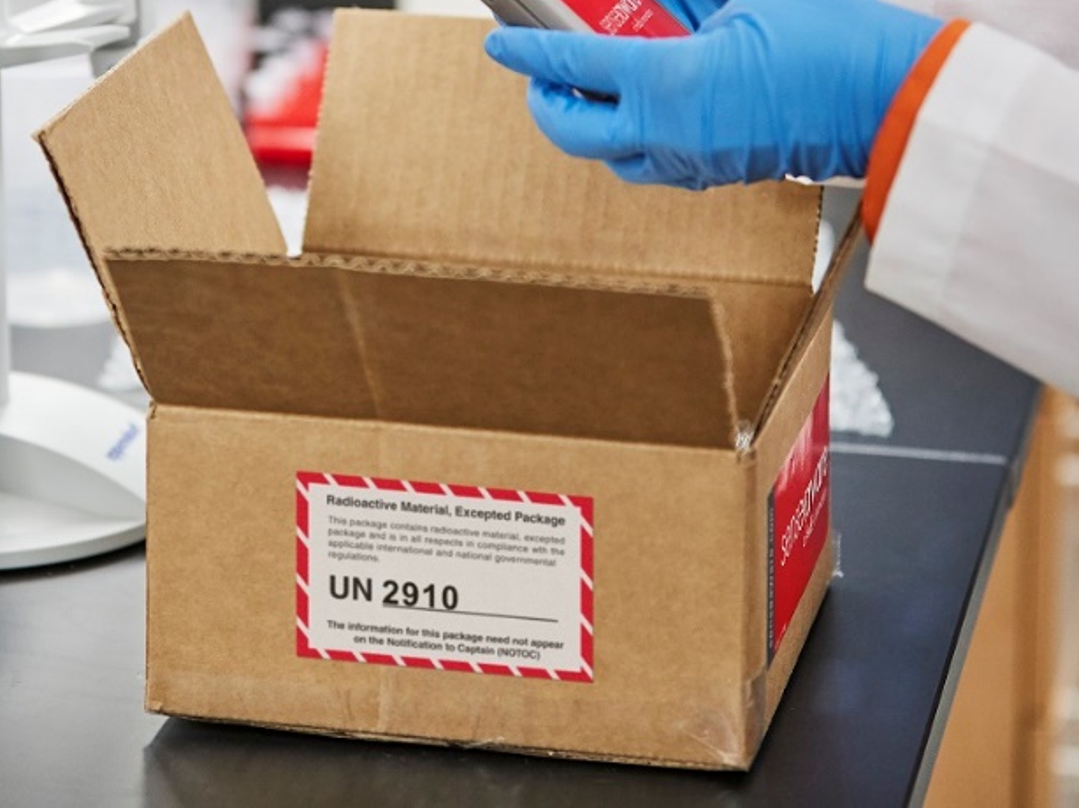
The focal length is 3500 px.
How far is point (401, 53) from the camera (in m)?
1.35
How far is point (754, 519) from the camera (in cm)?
117.8
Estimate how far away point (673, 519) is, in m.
1.18
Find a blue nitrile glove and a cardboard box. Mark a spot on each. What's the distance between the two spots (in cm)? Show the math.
Blue nitrile glove: at (724, 90), depth ≈ 121.0 cm
Cardboard box: at (456, 417), depth ≈ 118.2 cm
Gap across the image ≈ 14.6 cm
Depth gap = 121.0 - 118.2 = 2.8 cm
Straight-line distance = sqrt(gap across the image^2 + depth gap^2) = sqrt(14.6^2 + 2.8^2) = 14.9 cm
